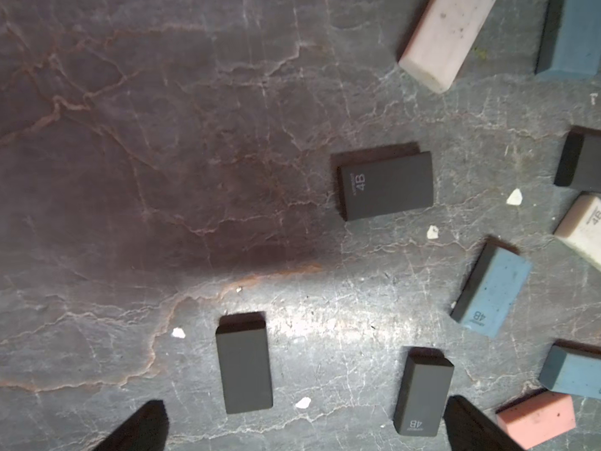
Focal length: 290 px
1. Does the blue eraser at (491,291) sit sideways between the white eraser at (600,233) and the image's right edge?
no
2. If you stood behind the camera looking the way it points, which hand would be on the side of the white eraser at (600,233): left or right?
right
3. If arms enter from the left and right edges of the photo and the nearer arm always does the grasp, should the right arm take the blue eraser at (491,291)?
yes
